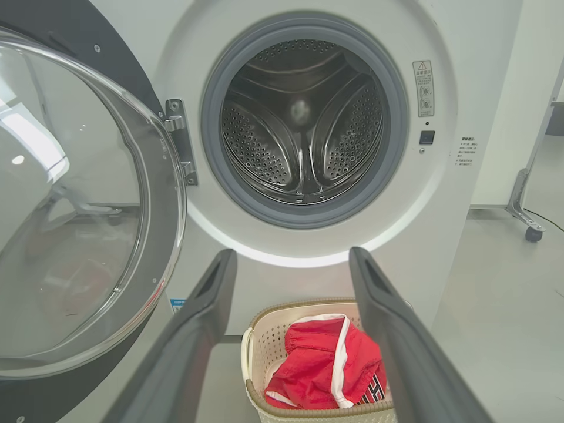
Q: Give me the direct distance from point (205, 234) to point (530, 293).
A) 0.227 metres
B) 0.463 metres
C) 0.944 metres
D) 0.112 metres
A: C)
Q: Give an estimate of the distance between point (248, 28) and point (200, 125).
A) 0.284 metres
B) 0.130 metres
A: B)
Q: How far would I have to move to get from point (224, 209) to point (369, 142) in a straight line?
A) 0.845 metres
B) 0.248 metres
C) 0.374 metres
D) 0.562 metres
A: B)
